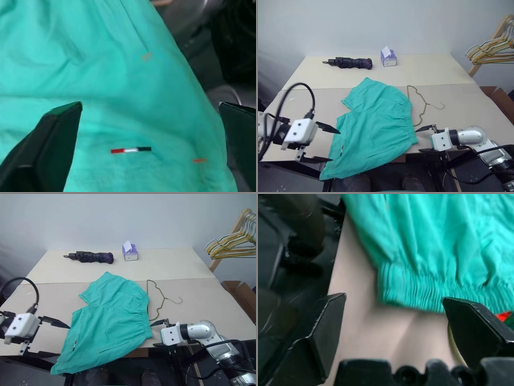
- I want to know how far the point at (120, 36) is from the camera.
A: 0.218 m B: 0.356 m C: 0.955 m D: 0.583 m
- A: 0.218 m
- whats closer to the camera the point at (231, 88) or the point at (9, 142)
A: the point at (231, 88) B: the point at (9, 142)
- B: the point at (9, 142)
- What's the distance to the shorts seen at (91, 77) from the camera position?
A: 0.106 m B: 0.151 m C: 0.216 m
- C: 0.216 m
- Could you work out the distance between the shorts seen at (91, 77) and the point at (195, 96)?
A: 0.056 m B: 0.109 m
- B: 0.109 m
